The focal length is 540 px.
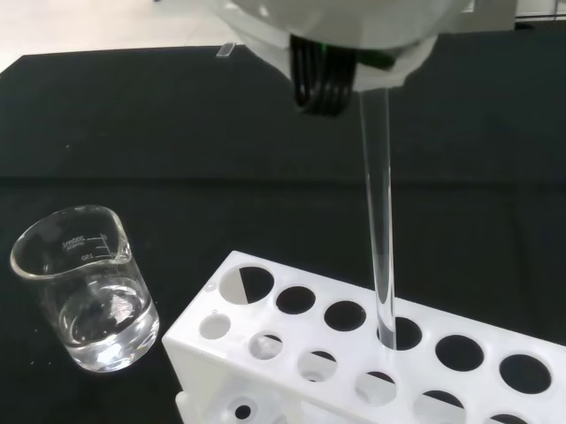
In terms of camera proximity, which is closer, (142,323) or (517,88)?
(142,323)

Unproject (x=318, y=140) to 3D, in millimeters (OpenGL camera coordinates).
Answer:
(35, 78, -574)

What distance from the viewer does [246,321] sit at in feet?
0.921

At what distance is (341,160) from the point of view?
54.0cm

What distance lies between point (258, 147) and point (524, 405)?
1.318 ft

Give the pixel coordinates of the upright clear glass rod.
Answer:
[379,222]

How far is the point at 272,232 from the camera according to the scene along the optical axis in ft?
1.536

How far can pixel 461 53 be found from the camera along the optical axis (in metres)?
0.690

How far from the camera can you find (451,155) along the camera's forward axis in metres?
0.524

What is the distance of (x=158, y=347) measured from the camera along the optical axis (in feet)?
1.271

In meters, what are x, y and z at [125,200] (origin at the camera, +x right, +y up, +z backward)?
(-0.157, 0.013, -0.531)

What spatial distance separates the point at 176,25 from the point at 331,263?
2705 millimetres

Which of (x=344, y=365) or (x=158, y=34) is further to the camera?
(x=158, y=34)

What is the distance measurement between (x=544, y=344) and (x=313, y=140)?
1.183 feet

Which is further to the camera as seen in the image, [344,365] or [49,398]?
[49,398]

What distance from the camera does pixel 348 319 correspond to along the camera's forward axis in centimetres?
28.7

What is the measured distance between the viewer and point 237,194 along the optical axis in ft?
1.695

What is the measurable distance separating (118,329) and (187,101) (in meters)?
0.388
